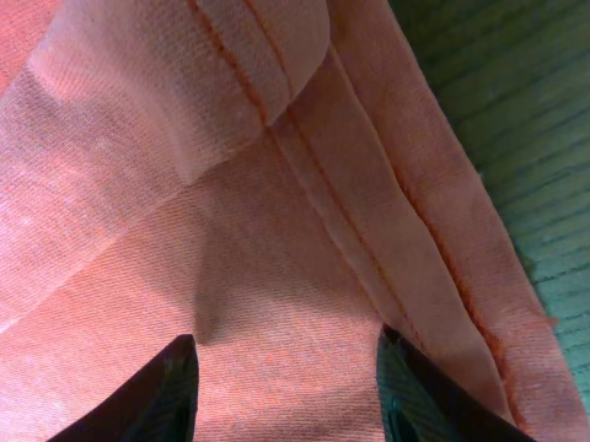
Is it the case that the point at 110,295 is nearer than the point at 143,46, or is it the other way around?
the point at 143,46

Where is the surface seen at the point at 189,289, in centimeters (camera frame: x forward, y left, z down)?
(9.5, 2.5, 1.6)

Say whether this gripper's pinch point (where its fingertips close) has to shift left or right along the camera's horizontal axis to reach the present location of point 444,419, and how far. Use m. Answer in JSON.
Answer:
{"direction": "right", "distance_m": 0.024}

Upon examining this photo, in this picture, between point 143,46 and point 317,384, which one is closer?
point 143,46

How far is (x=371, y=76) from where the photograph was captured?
74mm

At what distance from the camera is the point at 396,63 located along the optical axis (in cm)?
7.2

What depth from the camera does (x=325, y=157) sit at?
8.0cm

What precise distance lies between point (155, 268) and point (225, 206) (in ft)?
0.080

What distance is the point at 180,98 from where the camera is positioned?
0.226ft

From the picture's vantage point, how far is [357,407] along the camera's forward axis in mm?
101

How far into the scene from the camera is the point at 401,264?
3.36 inches

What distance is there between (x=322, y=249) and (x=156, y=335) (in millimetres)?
49

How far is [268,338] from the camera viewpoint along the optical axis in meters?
0.096

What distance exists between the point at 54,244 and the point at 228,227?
41mm

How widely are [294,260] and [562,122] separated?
0.189 feet

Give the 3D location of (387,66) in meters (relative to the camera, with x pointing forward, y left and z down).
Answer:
(0.073, -0.017, -0.028)

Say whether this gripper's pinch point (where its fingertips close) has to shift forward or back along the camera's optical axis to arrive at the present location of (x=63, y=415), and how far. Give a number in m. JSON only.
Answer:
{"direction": "forward", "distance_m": 0.021}

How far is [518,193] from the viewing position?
78mm

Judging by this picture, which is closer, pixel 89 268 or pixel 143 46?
pixel 143 46

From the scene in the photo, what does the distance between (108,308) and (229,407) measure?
4.1 centimetres

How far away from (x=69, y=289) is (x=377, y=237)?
0.257 feet

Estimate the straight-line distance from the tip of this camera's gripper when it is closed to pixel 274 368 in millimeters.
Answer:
6

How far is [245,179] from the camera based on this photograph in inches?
3.29

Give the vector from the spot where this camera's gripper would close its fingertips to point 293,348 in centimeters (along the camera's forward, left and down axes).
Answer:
(0.2, -0.2, -0.4)

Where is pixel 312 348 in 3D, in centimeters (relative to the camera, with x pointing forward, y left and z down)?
(9.6, -0.4, 3.1)
